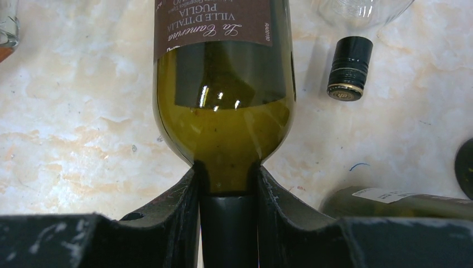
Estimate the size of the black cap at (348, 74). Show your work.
Physical size ≈ 5.2 cm
Endpoints: (343, 100), (356, 36)
Size in pixels = √((356 − 343)² + (100 − 36)²) = 65 px
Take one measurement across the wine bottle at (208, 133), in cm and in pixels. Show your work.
Physical size ≈ 6.2 cm
Endpoints: (162, 133), (286, 133)
Size in pixels = 286 − 162 = 124 px
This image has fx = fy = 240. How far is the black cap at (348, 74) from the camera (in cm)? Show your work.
Distance = focal length × physical size ÷ size in pixels = 240 × 5.2 ÷ 65 = 19.2 cm
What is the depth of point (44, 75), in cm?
21.7
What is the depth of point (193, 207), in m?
0.088
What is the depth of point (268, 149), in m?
0.115
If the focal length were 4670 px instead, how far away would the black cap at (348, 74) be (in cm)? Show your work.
Distance = focal length × physical size ÷ size in pixels = 4670 × 5.2 ÷ 65 = 373.6 cm
